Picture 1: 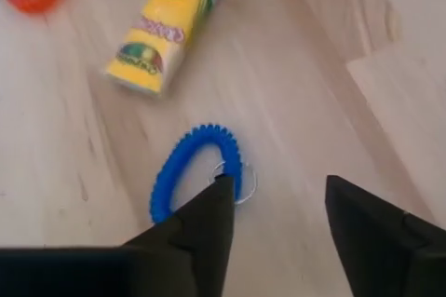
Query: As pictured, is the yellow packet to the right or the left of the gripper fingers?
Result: left
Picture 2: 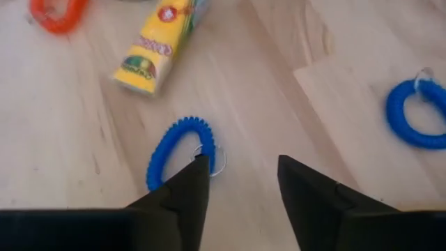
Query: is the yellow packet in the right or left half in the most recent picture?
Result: left
